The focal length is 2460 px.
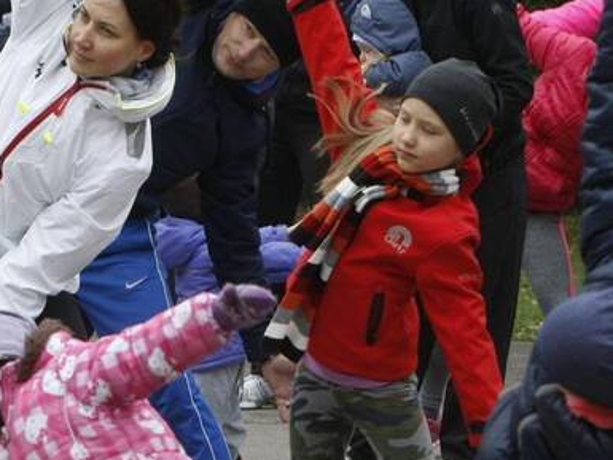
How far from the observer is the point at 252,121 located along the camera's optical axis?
783 cm

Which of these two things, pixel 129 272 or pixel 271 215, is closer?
pixel 129 272

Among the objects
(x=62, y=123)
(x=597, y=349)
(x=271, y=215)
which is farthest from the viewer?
(x=271, y=215)

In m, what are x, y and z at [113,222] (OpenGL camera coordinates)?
(-0.49, 0.02, -6.28)

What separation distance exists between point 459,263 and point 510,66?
55.0 inches

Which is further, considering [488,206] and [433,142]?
[488,206]

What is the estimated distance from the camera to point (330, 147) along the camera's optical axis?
7.32 metres

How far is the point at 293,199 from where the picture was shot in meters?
10.9

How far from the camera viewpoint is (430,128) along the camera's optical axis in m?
6.67

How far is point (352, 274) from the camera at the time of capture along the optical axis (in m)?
6.82

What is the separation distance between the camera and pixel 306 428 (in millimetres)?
6755

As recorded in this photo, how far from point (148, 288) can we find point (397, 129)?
1.13m

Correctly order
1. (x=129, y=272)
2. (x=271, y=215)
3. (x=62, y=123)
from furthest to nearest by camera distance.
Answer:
(x=271, y=215) → (x=129, y=272) → (x=62, y=123)

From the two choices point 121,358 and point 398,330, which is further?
point 398,330

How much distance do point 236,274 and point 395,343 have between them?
1255mm

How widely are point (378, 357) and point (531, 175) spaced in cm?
321

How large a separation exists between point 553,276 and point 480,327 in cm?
279

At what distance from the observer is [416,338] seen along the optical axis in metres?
6.81

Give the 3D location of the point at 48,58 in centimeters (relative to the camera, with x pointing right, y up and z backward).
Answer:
(-67, 45, -641)

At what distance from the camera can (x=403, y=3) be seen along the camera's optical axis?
27.2 ft

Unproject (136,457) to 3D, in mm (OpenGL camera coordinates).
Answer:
(-348, -465, -5012)

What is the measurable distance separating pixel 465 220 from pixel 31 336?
2.01 meters

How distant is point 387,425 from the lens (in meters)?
6.72
